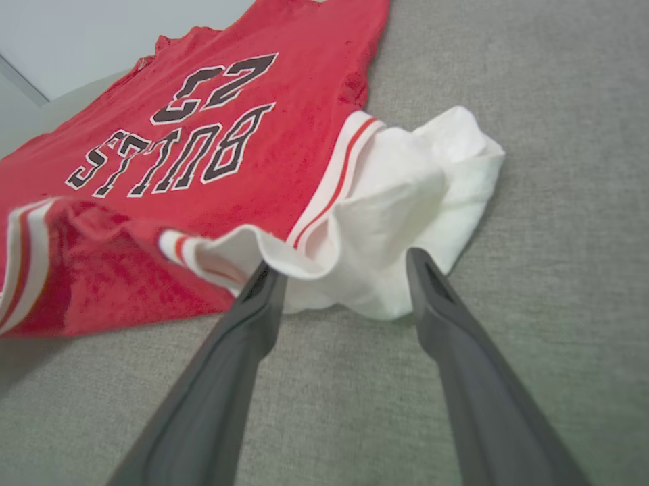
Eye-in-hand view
Less than 10 centimeters from the camera: is that where the garment located at (182, 134) is? Format: JSON

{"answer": false}

The garment located at (182, 134) is how far from the spot at pixel (230, 145), in centimeters? Format: JSON

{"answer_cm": 6}

I need to know: is the spot at pixel (66, 428) over 11 centimeters from the camera? Format: JSON

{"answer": true}

Less than 50 centimeters between the lens and the spot at pixel (230, 145)? Format: JSON

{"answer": true}

